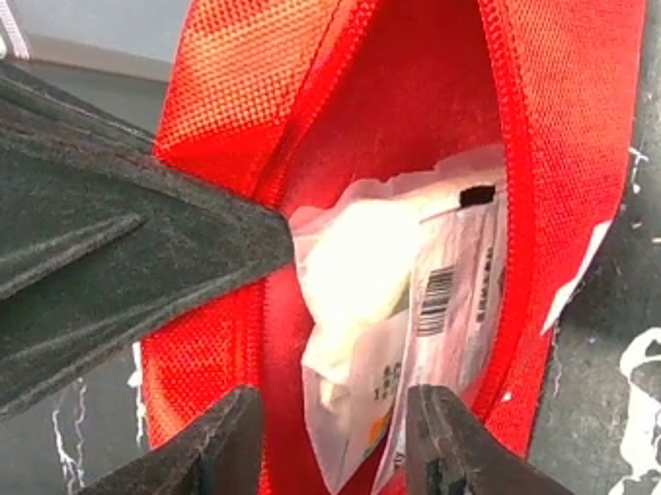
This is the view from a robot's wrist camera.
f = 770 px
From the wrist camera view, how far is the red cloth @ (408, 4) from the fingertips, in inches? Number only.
3.1
